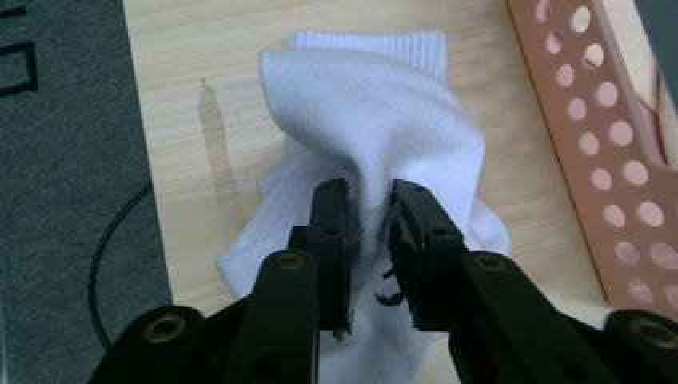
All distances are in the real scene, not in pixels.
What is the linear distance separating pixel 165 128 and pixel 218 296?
80 millimetres

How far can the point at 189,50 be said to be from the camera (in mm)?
163

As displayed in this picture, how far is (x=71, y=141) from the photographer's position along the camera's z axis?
0.801 m

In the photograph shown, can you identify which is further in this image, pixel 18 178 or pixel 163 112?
pixel 18 178

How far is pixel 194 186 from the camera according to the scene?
0.156 metres

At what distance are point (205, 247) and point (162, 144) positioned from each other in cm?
5.1

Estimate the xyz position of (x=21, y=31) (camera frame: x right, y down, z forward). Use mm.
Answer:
(-763, -387, 831)

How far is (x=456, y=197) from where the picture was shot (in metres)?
0.128

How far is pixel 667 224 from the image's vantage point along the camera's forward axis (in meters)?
0.115

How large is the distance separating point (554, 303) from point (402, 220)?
4.34 inches

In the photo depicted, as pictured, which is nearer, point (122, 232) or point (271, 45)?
point (271, 45)

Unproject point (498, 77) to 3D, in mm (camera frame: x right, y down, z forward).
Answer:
(77, -55, 167)

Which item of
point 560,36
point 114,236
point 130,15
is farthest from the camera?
point 114,236

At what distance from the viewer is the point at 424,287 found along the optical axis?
7.8 centimetres

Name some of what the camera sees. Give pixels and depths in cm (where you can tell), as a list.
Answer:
- white sock [376, 120]
- basket wall [608, 152]: 13.2 cm

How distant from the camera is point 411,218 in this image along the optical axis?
87 millimetres

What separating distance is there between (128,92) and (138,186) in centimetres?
22.9

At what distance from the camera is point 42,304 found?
75.7cm
